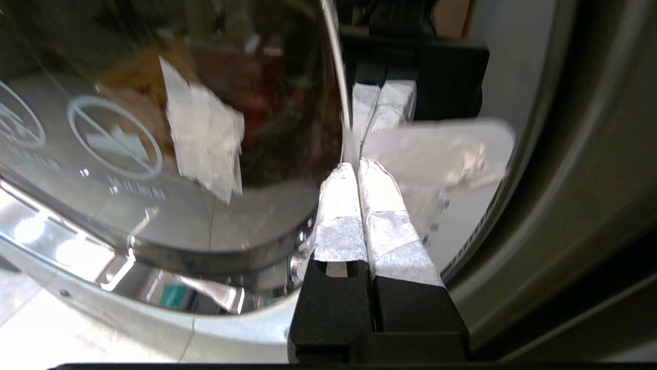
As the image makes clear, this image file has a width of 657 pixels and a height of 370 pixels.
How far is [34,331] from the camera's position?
1.985ft

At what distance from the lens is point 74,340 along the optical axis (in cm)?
60.1

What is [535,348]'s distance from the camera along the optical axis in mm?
230

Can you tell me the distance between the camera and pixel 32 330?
0.606 meters

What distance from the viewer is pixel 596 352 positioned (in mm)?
187

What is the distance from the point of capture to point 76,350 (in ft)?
1.954
